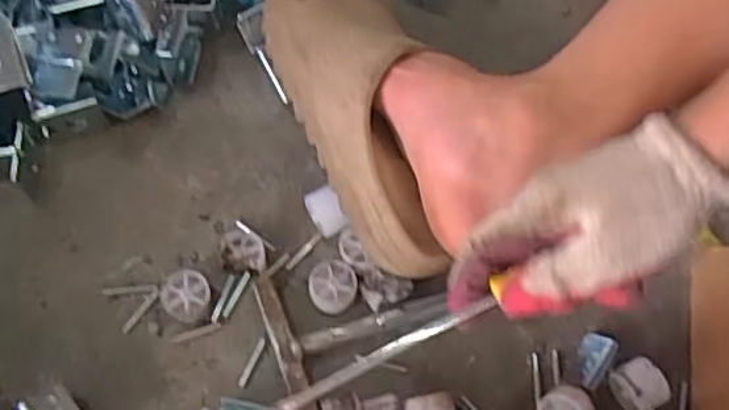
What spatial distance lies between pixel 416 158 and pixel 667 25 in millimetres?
188

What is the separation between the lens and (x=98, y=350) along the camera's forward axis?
22.03 inches

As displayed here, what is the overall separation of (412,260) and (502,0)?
28.0cm

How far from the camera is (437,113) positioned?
0.518 meters

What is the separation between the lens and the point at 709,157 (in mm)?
380

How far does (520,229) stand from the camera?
0.414 meters

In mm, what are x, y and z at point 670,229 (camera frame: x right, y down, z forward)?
(149, 12, 379)

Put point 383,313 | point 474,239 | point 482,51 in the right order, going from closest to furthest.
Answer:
1. point 474,239
2. point 383,313
3. point 482,51

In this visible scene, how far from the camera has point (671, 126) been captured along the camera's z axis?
1.294 ft

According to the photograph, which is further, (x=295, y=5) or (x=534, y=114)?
(x=295, y=5)

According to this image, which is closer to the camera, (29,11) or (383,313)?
(383,313)

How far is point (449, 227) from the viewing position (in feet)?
1.670

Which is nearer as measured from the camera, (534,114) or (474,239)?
(474,239)

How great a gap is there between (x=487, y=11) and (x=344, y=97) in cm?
21.5

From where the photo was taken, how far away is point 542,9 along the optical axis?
0.694m

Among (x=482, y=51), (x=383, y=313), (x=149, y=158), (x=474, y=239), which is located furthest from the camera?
(x=482, y=51)

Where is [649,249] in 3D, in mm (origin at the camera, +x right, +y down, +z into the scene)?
(139, 21, 380)

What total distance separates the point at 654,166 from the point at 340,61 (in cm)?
24.0

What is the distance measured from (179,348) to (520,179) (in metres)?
0.269

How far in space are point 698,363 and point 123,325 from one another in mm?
417

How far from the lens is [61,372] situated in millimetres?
552

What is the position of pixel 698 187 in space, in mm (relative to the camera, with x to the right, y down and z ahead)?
(162, -9, 379)

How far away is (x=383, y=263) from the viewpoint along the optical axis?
1.805 feet
